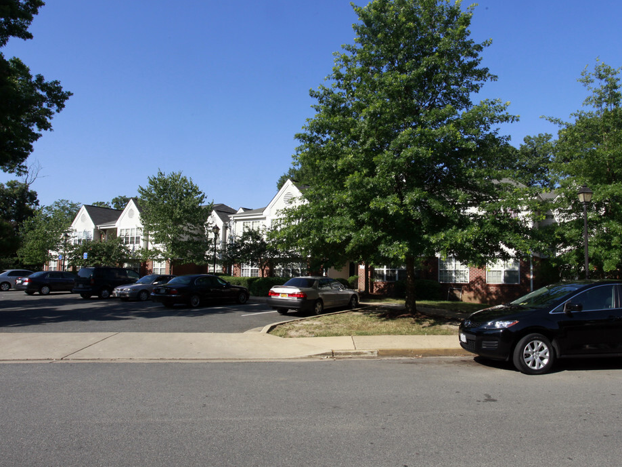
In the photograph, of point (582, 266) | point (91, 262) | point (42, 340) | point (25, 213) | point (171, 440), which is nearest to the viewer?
point (171, 440)

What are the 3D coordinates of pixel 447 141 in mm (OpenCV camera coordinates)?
(3668, -2463, 12024)

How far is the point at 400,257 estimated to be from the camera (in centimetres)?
1165

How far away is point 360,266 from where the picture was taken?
2743 cm

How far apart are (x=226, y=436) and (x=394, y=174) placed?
8.27 m

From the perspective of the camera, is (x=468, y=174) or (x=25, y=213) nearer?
(x=468, y=174)

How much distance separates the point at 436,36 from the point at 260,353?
32.7 feet

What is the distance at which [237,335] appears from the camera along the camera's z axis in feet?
39.0

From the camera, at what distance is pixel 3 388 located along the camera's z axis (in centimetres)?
701

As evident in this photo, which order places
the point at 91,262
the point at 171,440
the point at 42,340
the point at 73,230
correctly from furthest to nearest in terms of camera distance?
the point at 73,230
the point at 91,262
the point at 42,340
the point at 171,440

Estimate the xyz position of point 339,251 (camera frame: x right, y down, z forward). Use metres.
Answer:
(0.90, 0.54, 14.12)

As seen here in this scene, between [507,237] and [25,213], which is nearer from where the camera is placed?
[507,237]

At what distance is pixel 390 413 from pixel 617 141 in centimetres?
1289

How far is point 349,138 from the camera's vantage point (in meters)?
13.0

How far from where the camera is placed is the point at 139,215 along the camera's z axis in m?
39.3

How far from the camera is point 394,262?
1293 cm

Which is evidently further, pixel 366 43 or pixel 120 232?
pixel 120 232

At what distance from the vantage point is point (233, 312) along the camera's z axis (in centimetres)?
1762

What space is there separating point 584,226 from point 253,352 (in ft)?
31.6

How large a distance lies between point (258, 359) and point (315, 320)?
525 centimetres

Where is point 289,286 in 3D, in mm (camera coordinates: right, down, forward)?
(-725, 1855, 16334)

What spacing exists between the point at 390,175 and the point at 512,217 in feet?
12.4

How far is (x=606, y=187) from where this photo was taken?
41.5 feet
